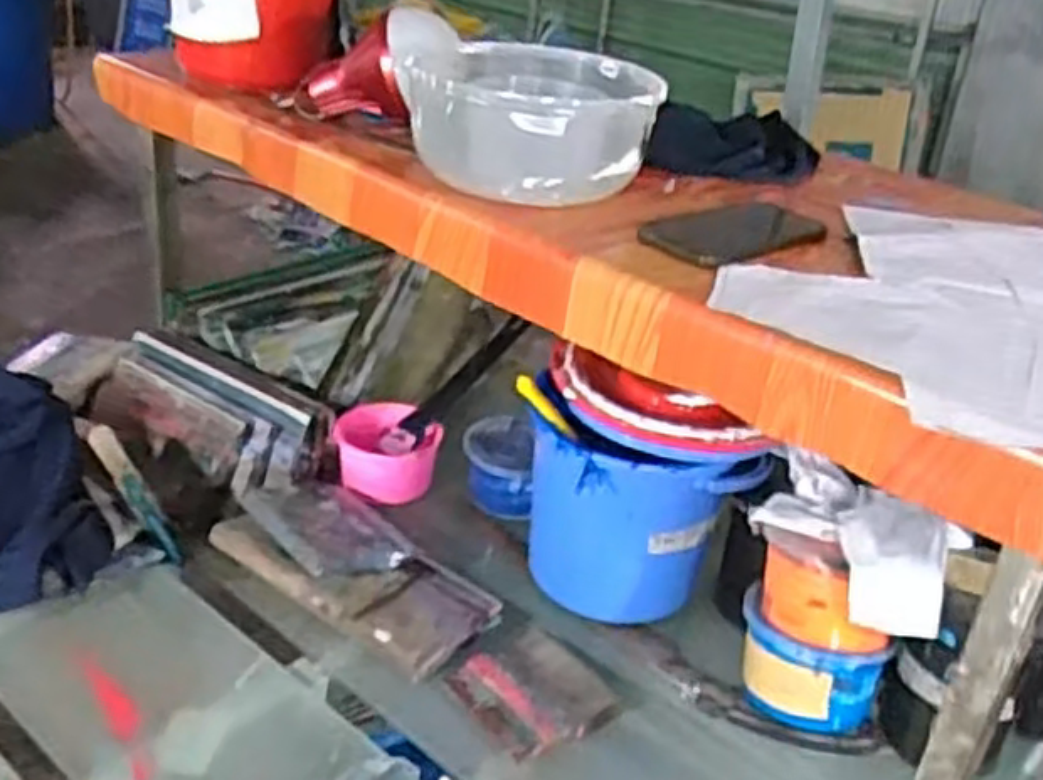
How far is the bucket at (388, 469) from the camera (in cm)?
121.6
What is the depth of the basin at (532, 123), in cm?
96.1
